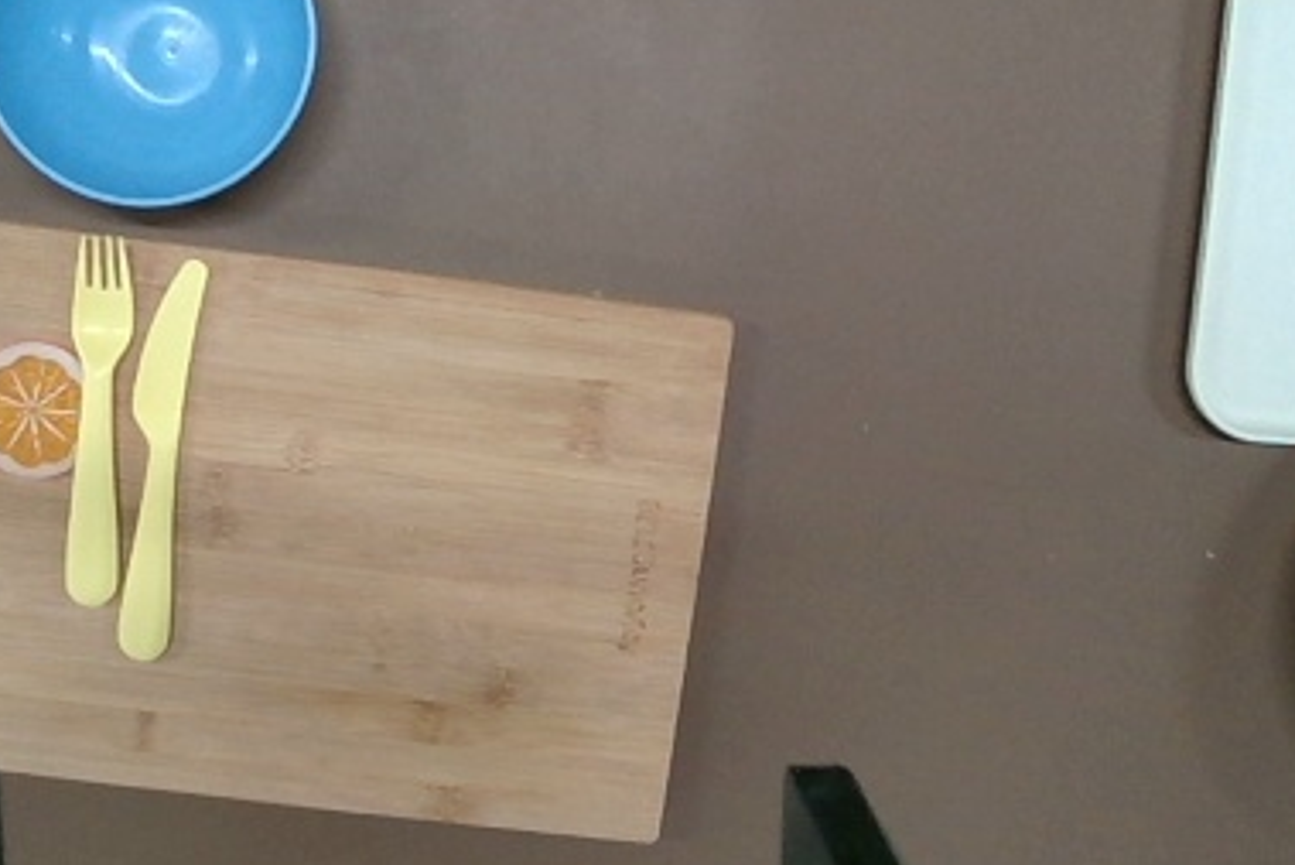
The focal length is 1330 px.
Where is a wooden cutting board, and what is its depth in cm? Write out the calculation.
Position in the image: (449, 476)
Opposite edges: (290, 801), (354, 268)
Size in the image = sqrt((354 - 290)^2 + (801 - 268)^2) = 537 px
True size ≈ 23.7 cm
Depth = focal length * true size / size in the image = 1330 * 23.7 / 537 = 58.7 cm
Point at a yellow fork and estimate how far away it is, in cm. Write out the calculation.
Position in the image: (100, 278)
Opposite edges: (94, 603), (104, 238)
Size in the image = sqrt((104 - 94)^2 + (603 - 238)^2) = 365 px
True size ≈ 15.7 cm
Depth = focal length * true size / size in the image = 1330 * 15.7 / 365 = 57.2 cm
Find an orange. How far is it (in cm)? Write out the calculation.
Position in the image: (25, 401)
Opposite edges: (25, 343), (25, 476)
Size in the image = 476 - 343 = 133 px
True size ≈ 5.7 cm
Depth = focal length * true size / size in the image = 1330 * 5.7 / 133 = 57.0 cm
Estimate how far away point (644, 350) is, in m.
0.577
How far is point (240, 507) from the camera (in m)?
0.574
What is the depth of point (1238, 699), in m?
0.612
